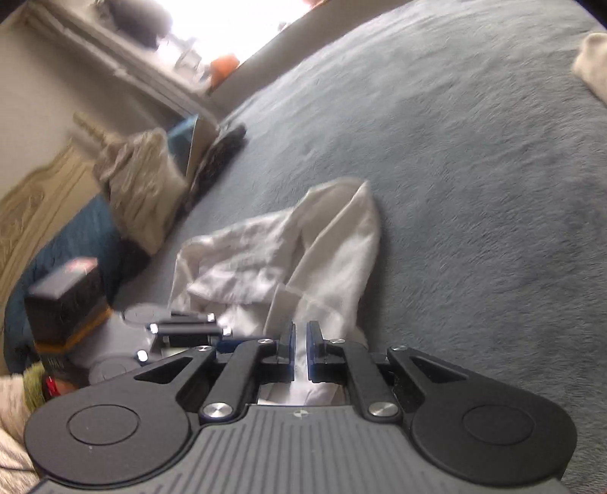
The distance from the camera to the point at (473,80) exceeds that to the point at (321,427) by 17 centimeters.
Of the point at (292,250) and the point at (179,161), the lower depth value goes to the point at (292,250).
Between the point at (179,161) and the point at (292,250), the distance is 60 centimeters.
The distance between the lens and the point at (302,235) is 25 centimeters.
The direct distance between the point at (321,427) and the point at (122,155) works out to 87 centimeters.
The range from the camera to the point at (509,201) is 14 centimeters.
